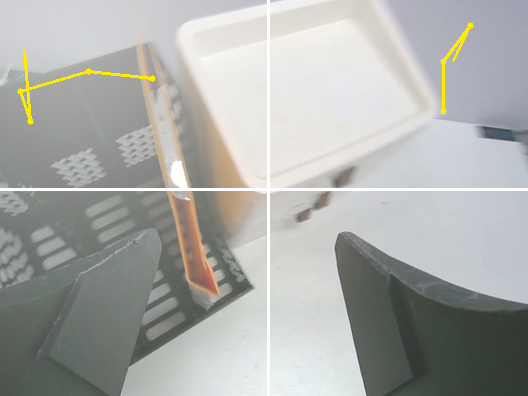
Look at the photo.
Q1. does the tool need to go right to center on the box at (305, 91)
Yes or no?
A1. Yes

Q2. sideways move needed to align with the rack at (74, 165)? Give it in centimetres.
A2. 23.7 centimetres to the left

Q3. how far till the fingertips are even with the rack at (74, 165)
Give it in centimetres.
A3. 22.1 centimetres

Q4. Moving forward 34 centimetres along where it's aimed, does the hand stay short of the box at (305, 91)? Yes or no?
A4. No

